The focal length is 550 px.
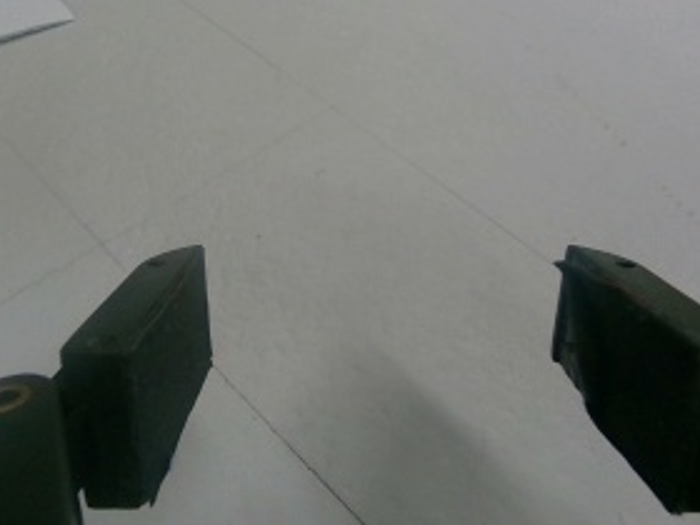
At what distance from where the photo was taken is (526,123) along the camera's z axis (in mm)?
202

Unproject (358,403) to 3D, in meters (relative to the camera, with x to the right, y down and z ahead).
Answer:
(0.002, 0.034, 0.133)

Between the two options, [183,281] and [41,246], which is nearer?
[183,281]

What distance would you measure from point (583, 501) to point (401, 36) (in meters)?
0.18

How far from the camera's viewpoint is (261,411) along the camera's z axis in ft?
0.42

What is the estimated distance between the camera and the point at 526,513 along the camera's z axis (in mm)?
123

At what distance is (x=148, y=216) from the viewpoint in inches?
6.14

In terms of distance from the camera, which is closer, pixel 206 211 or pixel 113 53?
pixel 206 211

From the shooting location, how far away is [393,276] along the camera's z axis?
0.15 meters

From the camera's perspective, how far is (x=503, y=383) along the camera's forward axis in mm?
141

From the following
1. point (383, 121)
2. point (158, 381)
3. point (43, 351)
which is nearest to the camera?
point (158, 381)

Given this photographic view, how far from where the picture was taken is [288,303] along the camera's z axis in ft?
0.48

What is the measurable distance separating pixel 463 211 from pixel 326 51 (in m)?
0.09

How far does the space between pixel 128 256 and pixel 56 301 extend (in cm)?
2.1

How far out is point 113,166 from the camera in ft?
0.54

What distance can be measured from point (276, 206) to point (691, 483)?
12.3 centimetres

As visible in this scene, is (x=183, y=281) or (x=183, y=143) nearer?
(x=183, y=281)

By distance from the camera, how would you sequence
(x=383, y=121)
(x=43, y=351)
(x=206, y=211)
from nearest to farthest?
(x=43, y=351) → (x=206, y=211) → (x=383, y=121)

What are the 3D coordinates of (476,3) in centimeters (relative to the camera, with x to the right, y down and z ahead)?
(5.8, -11.9, 24.9)

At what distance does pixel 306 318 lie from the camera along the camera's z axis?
0.14 metres

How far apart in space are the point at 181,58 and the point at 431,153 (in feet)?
0.33

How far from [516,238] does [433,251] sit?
28mm

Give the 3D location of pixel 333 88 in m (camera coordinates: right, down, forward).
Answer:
(-0.006, -0.064, 0.199)
